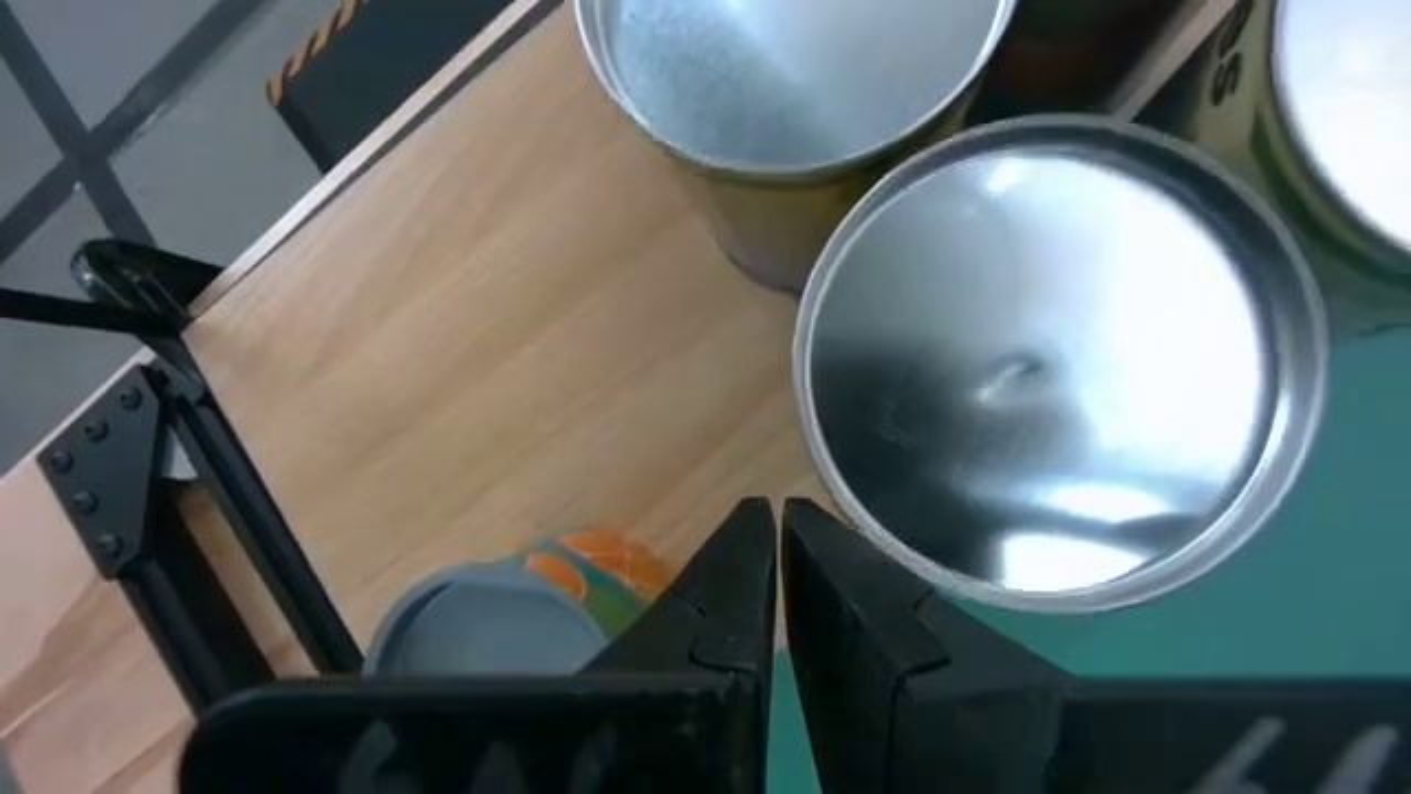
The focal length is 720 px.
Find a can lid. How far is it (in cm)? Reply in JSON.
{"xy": [1061, 342], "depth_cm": 11.1}
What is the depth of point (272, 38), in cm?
127.1
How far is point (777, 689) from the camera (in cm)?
24.7
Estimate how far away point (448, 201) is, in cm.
22.5
